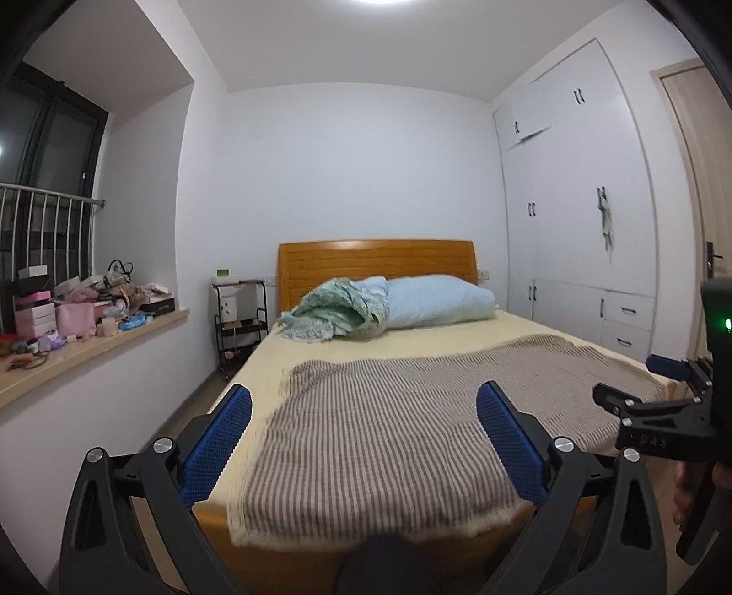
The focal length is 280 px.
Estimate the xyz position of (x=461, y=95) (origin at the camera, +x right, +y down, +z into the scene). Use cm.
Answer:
(106.1, -225.1, 224.2)

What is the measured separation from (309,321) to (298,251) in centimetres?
93.2

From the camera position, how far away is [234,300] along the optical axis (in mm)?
1933

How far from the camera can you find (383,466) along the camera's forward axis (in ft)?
1.64

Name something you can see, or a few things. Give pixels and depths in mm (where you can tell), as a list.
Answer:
- black cart (240,321): 2064 mm
- striped brown blanket (398,421): 668 mm
- bed (439,341): 1428 mm
- green quilt (339,311): 1497 mm
- cluttered window ledge (87,316)

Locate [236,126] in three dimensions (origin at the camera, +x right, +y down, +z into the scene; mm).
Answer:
(-1152, -1670, 2020)

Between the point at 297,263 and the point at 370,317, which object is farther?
the point at 297,263

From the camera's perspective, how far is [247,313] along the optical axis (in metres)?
2.14

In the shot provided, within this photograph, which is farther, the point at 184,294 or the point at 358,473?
the point at 184,294

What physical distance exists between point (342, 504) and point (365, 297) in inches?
46.41

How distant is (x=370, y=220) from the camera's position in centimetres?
233.4

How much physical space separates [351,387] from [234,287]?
1536mm

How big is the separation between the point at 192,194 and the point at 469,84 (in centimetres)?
269.0

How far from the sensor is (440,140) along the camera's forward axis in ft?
7.55

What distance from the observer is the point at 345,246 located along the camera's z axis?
7.492 ft

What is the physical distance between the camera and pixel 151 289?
1.34 m

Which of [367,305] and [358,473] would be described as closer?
[358,473]

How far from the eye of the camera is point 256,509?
1.232 ft
